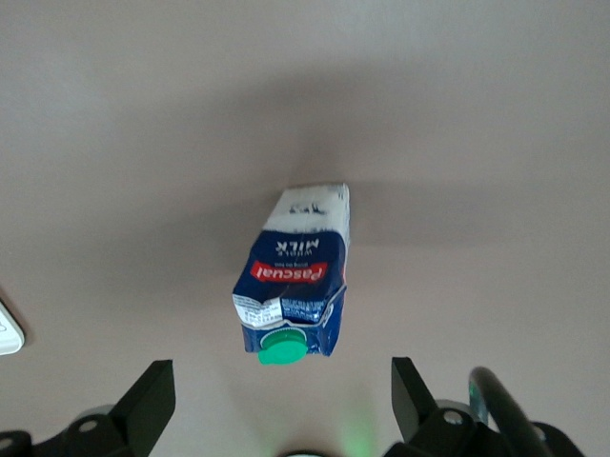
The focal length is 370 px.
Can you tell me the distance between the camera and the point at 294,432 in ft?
2.033

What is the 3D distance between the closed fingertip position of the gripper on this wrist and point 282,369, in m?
0.418

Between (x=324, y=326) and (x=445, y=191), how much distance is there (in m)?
0.229

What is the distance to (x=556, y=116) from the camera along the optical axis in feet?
1.172

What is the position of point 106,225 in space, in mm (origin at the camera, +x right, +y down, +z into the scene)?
(-256, -6, 467)

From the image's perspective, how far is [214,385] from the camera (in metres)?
0.585

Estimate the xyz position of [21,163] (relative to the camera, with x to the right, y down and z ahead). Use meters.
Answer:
(-0.344, -0.080, 0.439)

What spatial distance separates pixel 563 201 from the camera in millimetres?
394

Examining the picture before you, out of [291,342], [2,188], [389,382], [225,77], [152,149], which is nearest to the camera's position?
[291,342]

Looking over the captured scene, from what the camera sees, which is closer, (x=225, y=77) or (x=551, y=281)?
(x=225, y=77)

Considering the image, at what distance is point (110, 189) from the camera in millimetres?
444

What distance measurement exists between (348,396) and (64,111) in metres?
0.536

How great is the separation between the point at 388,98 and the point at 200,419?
0.589 meters

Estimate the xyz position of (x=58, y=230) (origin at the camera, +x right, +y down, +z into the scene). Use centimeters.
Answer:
(-32.5, 0.1, 47.8)

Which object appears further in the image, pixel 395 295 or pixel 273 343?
pixel 395 295

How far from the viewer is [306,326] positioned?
0.812ft

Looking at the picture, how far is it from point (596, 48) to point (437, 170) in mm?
170

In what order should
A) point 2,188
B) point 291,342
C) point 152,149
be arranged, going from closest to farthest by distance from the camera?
point 291,342
point 152,149
point 2,188

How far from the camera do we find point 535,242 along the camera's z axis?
419mm

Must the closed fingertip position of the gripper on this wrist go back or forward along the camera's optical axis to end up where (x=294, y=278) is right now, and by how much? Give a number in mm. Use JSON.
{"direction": "forward", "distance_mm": 101}

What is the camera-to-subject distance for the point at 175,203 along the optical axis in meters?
0.443

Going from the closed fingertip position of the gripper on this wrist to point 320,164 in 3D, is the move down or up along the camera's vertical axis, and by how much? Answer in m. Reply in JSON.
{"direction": "up", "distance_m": 0.132}

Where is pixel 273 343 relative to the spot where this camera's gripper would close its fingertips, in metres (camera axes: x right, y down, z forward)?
(-0.013, 0.019, 0.092)

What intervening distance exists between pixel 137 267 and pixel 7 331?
267mm

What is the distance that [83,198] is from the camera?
0.453 metres

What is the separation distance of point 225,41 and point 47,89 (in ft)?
0.682
